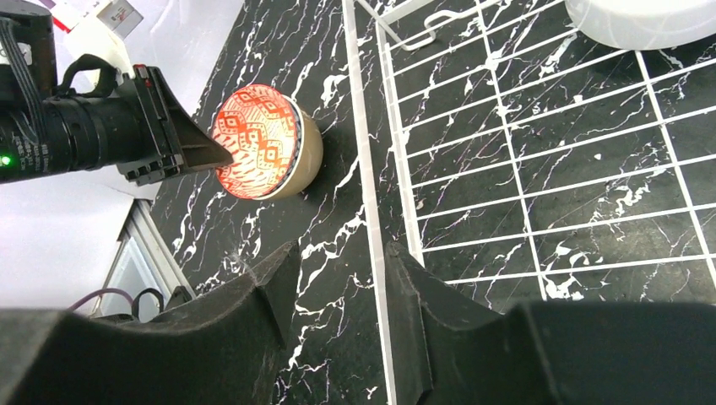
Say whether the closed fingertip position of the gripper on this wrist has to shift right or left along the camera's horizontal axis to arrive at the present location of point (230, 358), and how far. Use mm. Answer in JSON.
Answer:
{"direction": "left", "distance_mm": 17}

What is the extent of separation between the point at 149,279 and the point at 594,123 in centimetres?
67.2

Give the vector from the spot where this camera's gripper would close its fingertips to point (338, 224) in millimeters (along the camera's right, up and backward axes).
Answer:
(-14, -2, -250)

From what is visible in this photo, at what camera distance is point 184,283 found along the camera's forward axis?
56.0cm

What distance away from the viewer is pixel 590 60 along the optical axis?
10.93 inches

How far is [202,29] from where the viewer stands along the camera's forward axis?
22.48 inches

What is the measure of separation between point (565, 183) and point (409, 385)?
247mm

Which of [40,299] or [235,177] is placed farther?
[40,299]

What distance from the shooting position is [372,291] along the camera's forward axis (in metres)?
0.364

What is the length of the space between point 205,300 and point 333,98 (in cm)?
37.1

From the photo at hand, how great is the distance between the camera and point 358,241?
38.2 centimetres

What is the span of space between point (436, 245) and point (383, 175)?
0.296 ft

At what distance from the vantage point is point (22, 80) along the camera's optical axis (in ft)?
0.749

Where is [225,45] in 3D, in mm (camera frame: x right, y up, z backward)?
(-210, 254, -575)

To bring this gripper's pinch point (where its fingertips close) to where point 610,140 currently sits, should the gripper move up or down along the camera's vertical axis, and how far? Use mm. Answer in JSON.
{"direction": "up", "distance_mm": 65}

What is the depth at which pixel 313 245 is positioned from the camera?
1.365 feet

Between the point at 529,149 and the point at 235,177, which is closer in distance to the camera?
the point at 529,149

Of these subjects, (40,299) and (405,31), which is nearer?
(405,31)

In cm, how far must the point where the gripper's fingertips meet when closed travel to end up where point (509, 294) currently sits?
19.7

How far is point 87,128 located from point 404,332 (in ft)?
0.976

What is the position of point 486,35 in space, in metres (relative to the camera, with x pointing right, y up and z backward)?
(0.116, 0.155, -0.329)

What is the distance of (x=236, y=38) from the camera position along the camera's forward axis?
559 mm

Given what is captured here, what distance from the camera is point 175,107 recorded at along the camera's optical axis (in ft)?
1.133

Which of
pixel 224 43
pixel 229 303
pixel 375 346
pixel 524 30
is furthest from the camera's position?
pixel 224 43

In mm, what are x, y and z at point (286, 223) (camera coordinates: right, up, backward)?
(-87, -21, -445)

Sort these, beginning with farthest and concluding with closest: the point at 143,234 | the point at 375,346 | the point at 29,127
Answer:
1. the point at 143,234
2. the point at 375,346
3. the point at 29,127

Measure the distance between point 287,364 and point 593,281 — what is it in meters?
0.321
